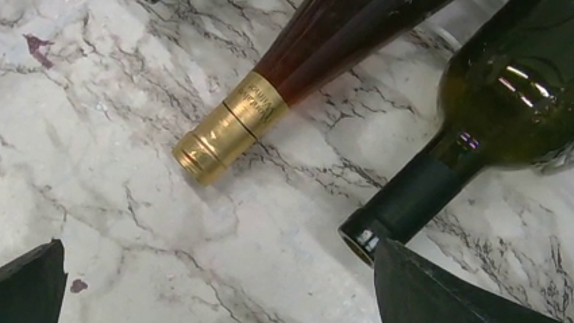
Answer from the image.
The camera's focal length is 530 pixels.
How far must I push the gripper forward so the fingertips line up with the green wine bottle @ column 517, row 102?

10.7 centimetres.

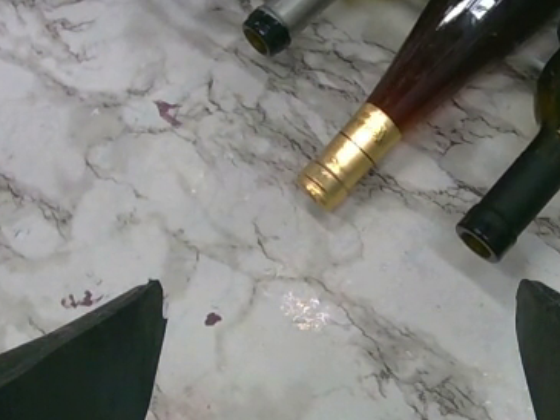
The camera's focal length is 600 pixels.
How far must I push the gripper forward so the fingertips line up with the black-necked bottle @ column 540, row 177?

13.7 centimetres.

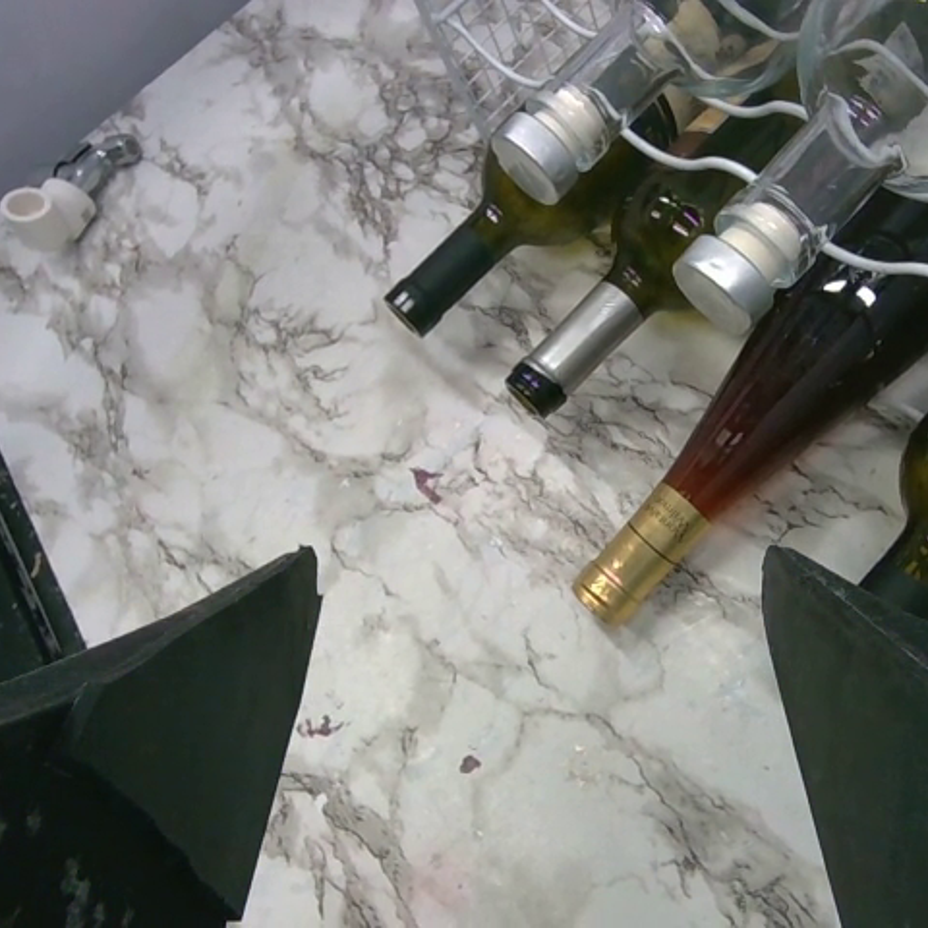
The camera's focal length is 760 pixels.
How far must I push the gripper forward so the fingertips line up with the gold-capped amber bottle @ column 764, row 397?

15.1 centimetres.

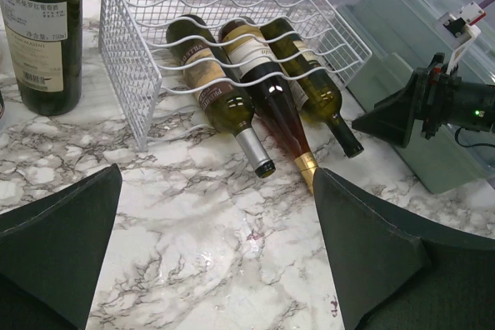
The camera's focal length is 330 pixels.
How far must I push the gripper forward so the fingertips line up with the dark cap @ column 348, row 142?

25.1 centimetres.

